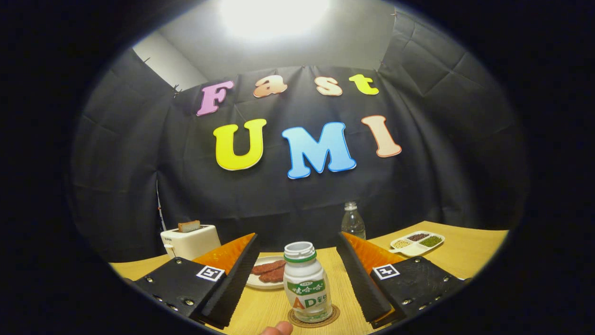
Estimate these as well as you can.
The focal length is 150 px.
Query: What's the z-distance of the white plate at [265, 285] from the camera (centimeters)? Just the number.
Result: 23.5
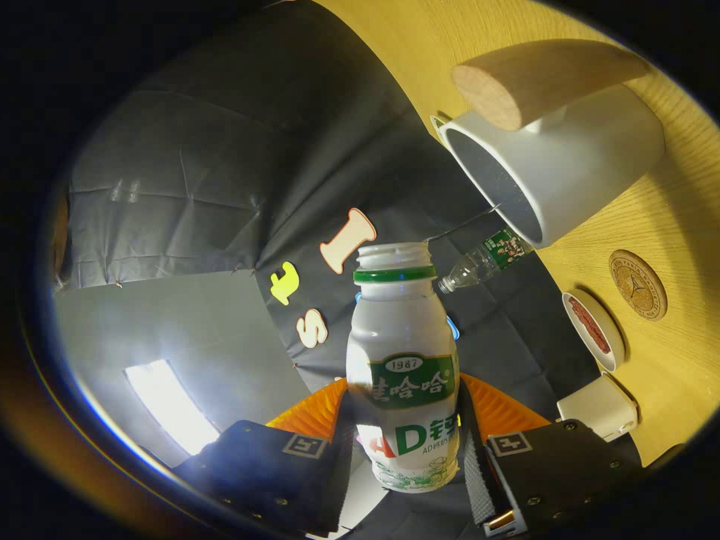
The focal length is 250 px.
Query: What's the z-distance of the spot at [205, 289] from the camera (centimeters)? Just the number.
Result: 148.6
